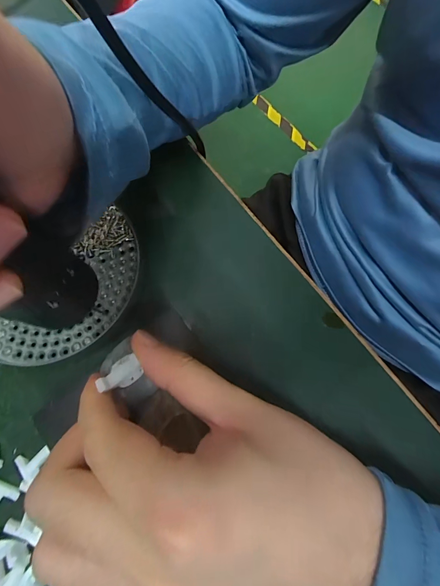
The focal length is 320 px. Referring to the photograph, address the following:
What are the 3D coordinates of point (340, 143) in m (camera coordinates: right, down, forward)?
(0.122, -0.154, 0.314)

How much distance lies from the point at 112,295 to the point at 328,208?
0.796 feet

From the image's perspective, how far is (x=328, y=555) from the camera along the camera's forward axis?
0.115 meters

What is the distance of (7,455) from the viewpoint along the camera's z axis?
0.178 metres

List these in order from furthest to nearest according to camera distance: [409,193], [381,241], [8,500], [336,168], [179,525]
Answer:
[336,168]
[381,241]
[409,193]
[8,500]
[179,525]

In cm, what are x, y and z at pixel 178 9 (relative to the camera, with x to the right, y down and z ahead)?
(-2.9, -19.6, 19.7)

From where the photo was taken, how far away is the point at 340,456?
0.448ft

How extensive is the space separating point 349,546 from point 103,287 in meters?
0.165

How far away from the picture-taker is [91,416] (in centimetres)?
13.0

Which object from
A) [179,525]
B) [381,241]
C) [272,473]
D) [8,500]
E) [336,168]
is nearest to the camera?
[179,525]

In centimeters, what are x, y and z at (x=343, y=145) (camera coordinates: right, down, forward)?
(12.2, -14.9, 30.9)

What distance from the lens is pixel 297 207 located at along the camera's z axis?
36.2cm

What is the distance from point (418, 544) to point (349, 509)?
0.029 meters

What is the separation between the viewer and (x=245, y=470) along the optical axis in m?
0.113

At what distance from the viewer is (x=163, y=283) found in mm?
215

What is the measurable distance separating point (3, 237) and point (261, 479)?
107 mm

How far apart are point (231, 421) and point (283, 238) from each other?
304 mm

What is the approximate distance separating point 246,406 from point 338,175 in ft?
0.876

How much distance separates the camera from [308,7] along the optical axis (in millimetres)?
195

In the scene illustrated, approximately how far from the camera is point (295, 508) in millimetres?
113

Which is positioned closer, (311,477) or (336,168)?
(311,477)

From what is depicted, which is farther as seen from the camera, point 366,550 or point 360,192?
point 360,192

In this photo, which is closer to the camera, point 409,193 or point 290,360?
point 290,360
